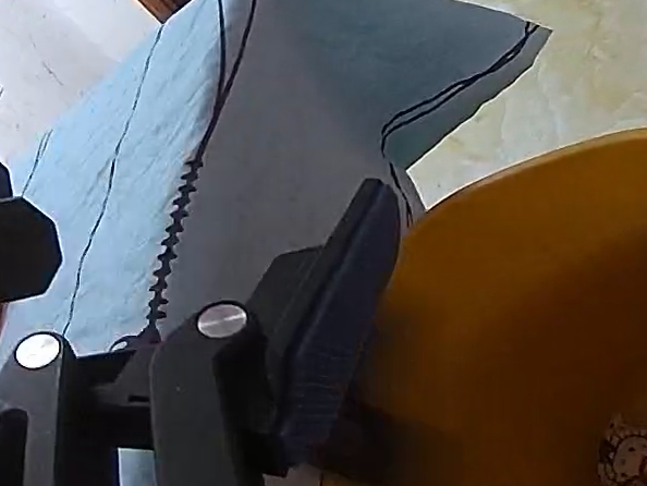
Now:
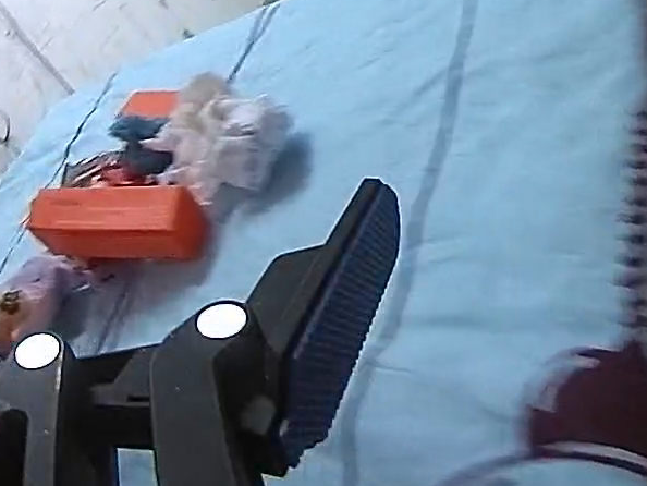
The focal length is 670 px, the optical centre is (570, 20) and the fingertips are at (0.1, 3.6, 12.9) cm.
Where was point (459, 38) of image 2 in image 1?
[124, 128]
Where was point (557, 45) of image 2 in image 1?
[163, 120]
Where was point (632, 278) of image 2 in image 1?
[157, 290]
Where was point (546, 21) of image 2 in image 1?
[165, 101]
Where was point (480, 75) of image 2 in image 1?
[126, 155]
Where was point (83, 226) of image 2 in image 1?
out of view
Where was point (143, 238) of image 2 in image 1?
out of view
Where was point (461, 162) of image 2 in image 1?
[106, 224]
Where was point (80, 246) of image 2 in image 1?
out of view
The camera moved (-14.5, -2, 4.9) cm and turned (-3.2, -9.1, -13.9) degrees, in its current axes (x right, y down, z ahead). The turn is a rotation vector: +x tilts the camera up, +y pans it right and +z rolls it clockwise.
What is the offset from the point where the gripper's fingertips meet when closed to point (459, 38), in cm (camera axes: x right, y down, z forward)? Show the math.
Match in image 1: (124, 128)
Lens distortion: too large to triangulate
Depth by eye ≈ 28.4 cm
Right of the camera = (x - centre x) · depth / focal length = (459 - 570) · 28.4 / 670 = -4.7 cm
Down from the camera = (y - centre y) · depth / focal length = (38 - 20) · 28.4 / 670 = 0.8 cm
Offset = (right, down, depth) - fingertips = (-4.7, 0.8, 28.4) - (0.1, 3.6, 12.9) = (-4.8, -2.8, 15.5) cm
Between the fingers? no
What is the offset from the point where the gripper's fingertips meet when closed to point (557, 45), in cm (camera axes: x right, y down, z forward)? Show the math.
Match in image 1: (163, 120)
Lens distortion: too large to triangulate
Depth by eye ≈ 25.1 cm
Right of the camera = (x - centre x) · depth / focal length = (557 - 570) · 25.1 / 670 = -0.5 cm
Down from the camera = (y - centre y) · depth / focal length = (45 - 20) · 25.1 / 670 = 0.9 cm
Offset = (right, down, depth) - fingertips = (-0.5, 0.9, 25.1) - (0.1, 3.6, 12.9) = (-0.6, -2.7, 12.2) cm
Between the fingers? no
